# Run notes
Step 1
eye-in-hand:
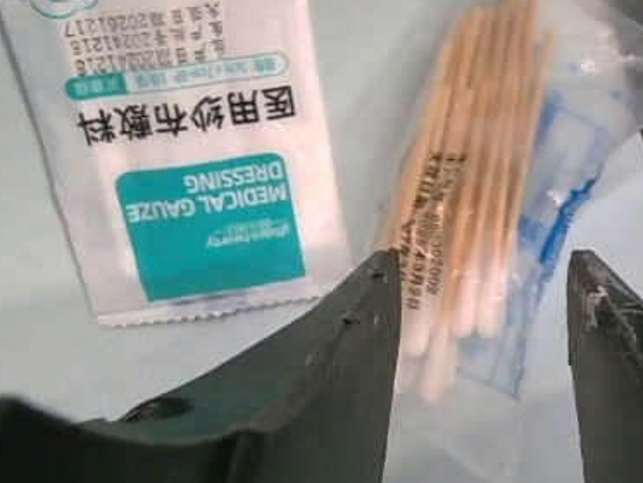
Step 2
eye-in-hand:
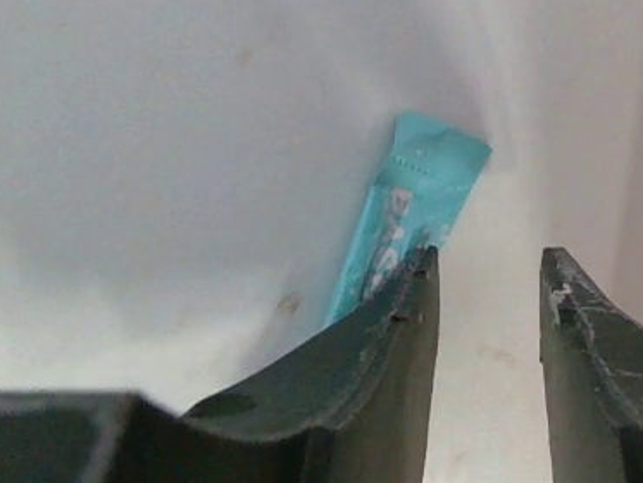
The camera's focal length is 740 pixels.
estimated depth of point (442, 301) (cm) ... 15.8
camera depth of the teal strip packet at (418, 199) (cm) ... 14.3
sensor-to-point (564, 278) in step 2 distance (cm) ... 11.8
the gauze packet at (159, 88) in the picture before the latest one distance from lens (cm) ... 16.2
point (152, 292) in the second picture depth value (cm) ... 12.9
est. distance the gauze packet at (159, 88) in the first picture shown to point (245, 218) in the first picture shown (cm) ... 3.3
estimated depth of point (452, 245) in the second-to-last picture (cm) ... 16.8
